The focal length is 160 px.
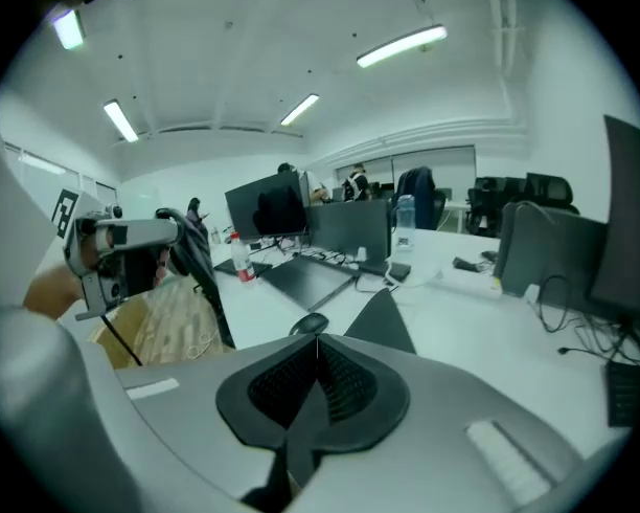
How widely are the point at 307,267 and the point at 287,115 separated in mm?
3566

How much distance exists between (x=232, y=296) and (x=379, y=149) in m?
3.942

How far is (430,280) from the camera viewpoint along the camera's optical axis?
42.5cm

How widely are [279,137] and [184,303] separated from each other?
4844 mm

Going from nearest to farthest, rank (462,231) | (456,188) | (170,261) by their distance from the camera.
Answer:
(170,261) → (462,231) → (456,188)

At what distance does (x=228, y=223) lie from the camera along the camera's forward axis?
3.542 metres

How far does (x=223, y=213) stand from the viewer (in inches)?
135.00

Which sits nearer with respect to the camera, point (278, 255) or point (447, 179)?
point (278, 255)

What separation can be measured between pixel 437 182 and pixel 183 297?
5.101 meters

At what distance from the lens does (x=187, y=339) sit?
48.91 inches

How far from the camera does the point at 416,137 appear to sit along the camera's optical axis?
2.270m

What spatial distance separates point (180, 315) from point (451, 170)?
16.571 feet

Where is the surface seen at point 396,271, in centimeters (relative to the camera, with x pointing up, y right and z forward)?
(-5.2, 26.2, 50.6)

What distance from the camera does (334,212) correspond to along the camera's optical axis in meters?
0.727

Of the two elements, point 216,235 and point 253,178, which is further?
point 253,178

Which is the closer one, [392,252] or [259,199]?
[392,252]

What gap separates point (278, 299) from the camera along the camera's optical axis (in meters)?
0.504

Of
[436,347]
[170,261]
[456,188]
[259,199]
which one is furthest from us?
[456,188]

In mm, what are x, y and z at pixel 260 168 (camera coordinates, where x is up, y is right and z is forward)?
(2437, -1617, 3840)

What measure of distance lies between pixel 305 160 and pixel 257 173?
1676mm

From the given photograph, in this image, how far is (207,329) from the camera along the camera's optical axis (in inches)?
54.87

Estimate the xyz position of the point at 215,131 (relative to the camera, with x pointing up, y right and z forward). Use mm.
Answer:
(3224, -2657, 2947)

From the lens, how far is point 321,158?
3807mm
